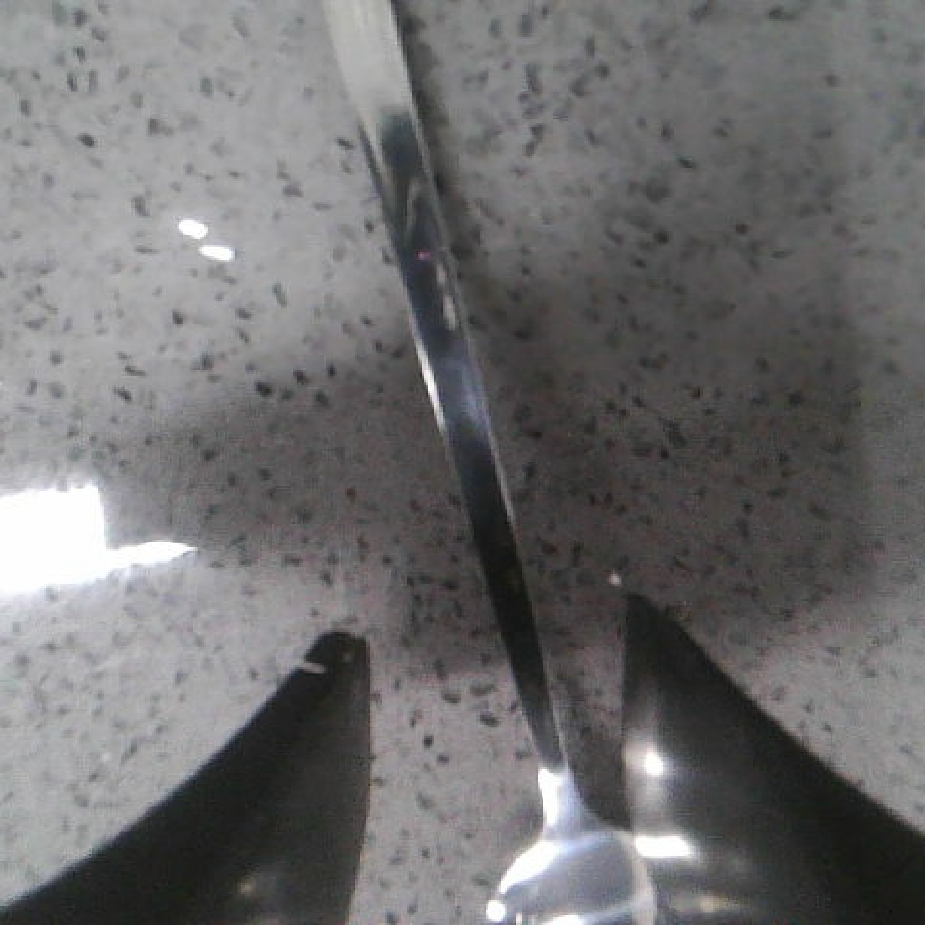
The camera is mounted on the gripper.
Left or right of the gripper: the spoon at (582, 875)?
right
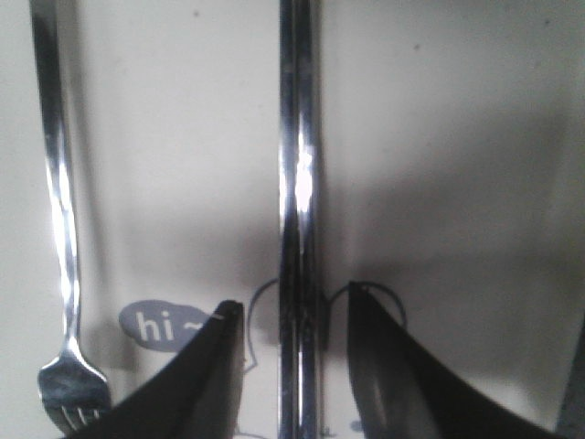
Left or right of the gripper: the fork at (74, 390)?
left
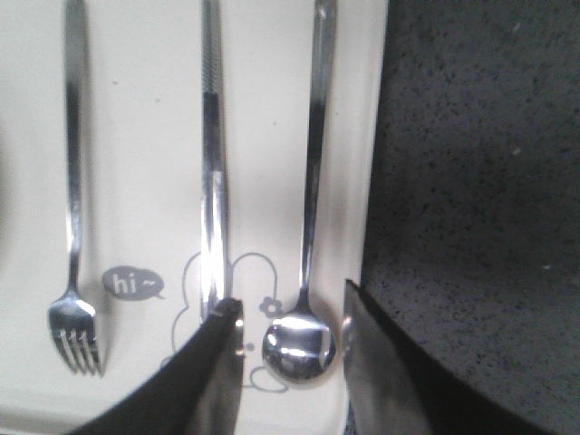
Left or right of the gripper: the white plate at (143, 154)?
left
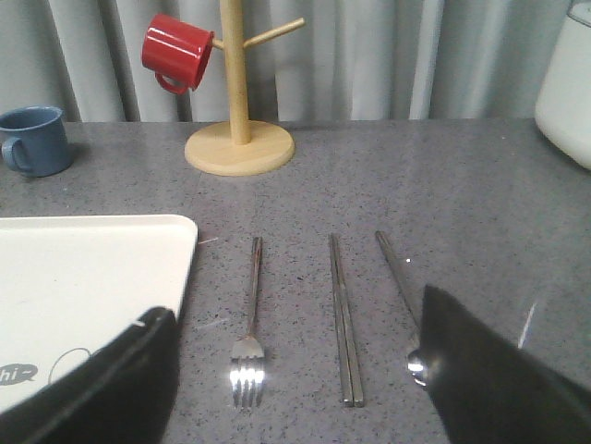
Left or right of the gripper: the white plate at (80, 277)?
left
